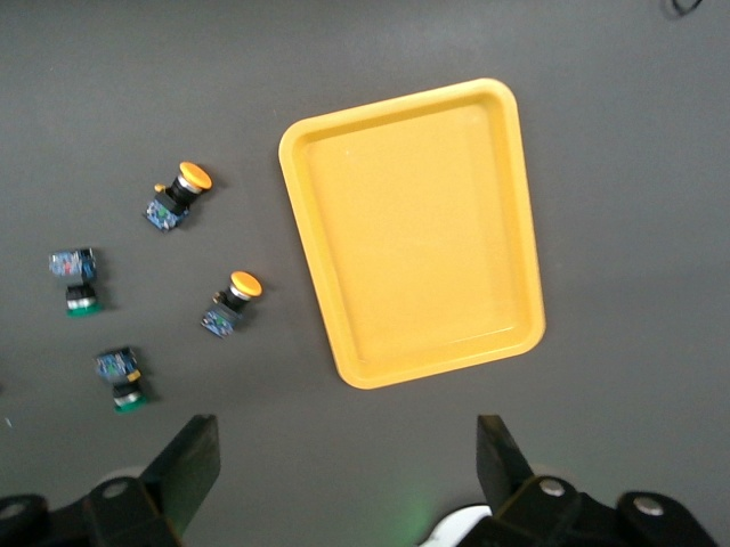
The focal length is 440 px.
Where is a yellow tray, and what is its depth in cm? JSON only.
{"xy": [408, 196], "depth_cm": 52.5}
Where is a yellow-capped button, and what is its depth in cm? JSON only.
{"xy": [191, 171], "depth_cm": 48.5}
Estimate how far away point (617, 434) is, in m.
0.63
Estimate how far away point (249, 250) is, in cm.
53.9
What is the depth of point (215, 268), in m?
0.54
